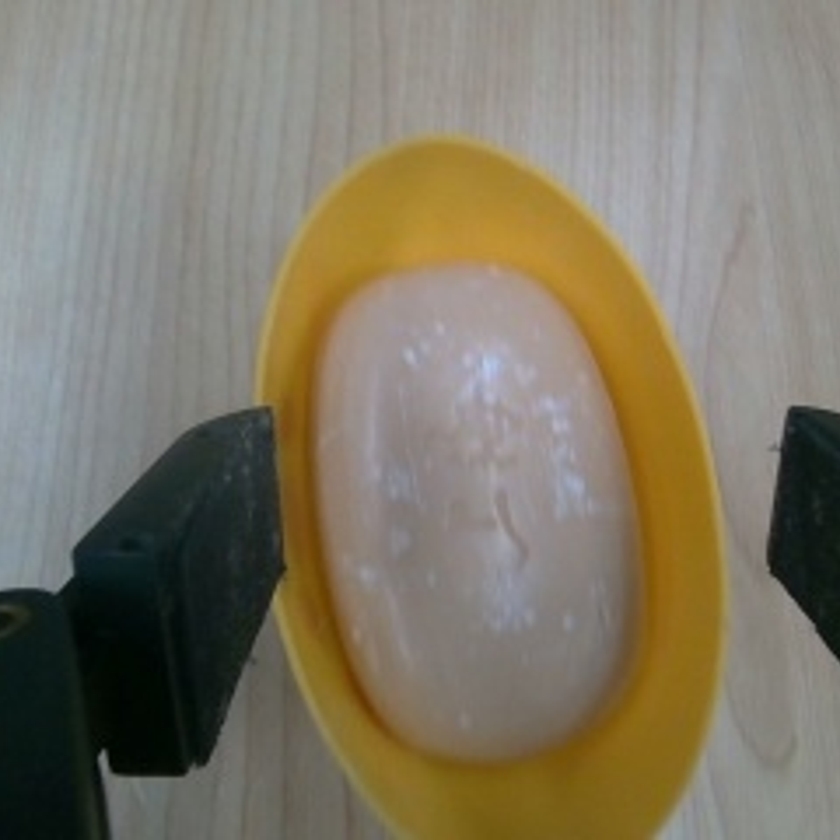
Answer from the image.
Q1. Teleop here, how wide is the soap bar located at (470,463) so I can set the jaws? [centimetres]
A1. 5.3 centimetres

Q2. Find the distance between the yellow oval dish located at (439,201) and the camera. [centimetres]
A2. 14.4 centimetres

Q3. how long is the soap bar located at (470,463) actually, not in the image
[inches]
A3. 3.4 inches

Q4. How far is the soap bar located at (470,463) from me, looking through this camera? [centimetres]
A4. 12.8 centimetres

